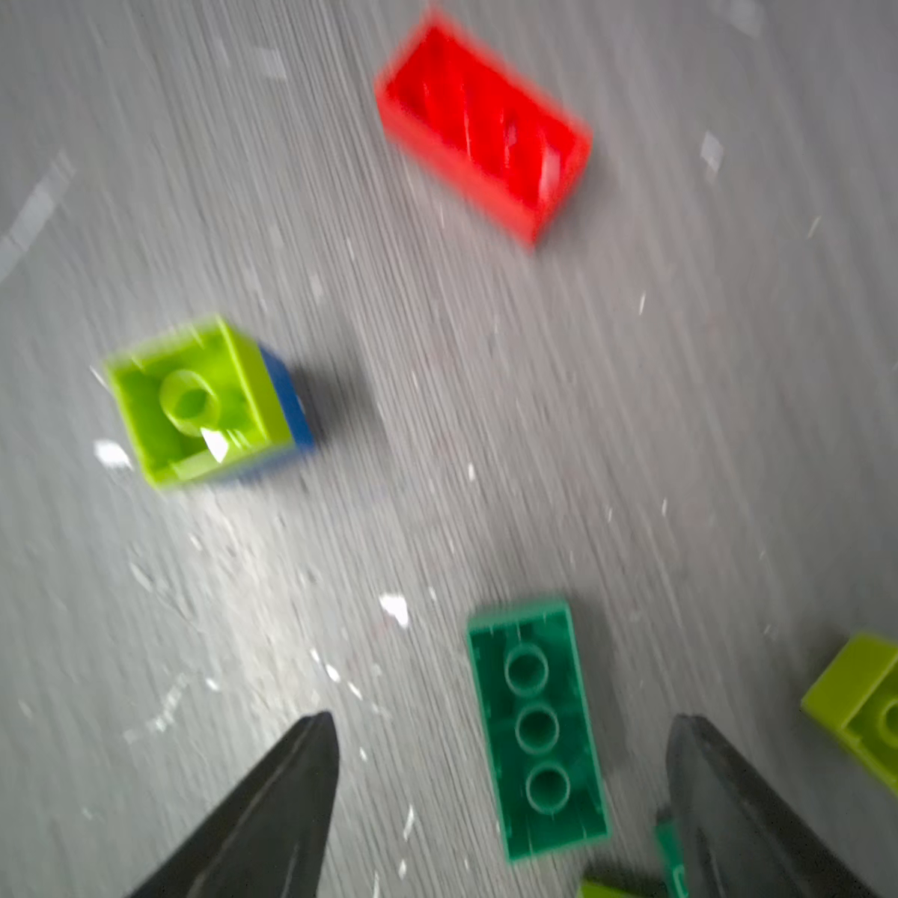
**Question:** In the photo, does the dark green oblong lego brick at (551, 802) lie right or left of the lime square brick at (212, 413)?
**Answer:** right

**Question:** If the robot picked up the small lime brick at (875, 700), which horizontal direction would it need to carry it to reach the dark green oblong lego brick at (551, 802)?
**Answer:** left

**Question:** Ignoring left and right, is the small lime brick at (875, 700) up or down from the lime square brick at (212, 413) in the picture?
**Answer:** down

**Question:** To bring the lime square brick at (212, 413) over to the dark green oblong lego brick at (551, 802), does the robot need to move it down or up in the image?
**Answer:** down

